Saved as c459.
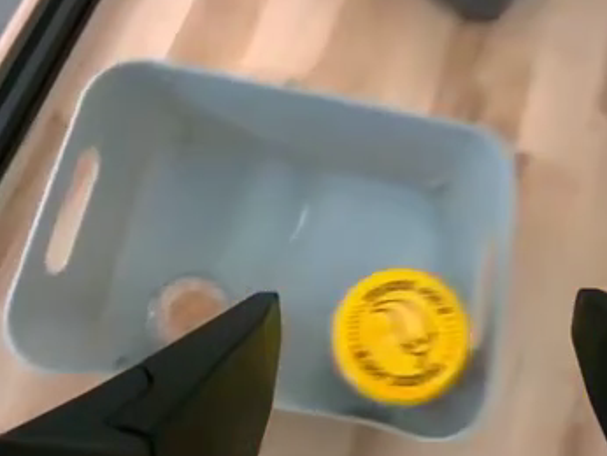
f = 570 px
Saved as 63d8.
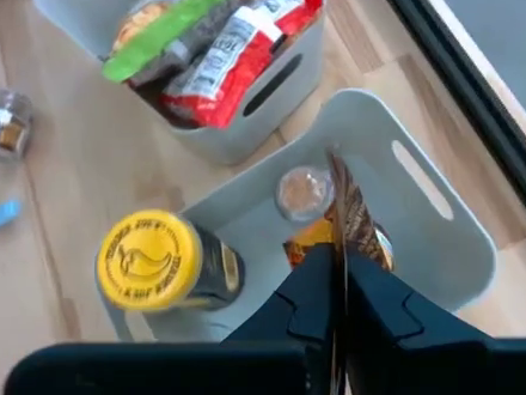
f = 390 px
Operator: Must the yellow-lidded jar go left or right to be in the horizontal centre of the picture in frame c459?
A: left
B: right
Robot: A: left
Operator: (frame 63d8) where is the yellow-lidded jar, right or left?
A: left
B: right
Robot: A: left
